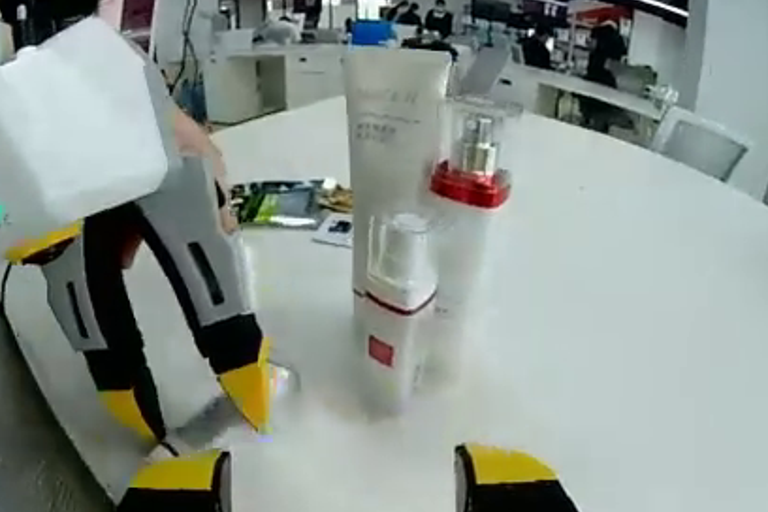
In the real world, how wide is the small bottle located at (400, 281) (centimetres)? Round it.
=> Edge to edge, the small bottle located at (400, 281) spans 3 cm.
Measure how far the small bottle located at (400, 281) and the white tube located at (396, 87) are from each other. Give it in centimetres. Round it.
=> The distance from the small bottle located at (400, 281) to the white tube located at (396, 87) is 10 cm.
